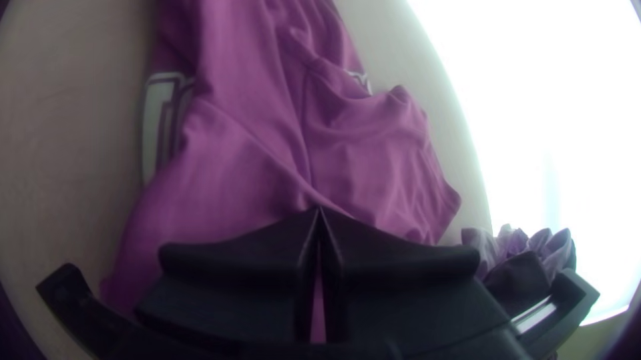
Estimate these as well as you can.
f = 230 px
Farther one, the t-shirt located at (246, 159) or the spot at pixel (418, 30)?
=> spot at pixel (418, 30)
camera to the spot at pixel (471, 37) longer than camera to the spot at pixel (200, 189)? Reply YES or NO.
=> YES
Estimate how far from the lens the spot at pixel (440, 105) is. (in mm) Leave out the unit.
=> 272
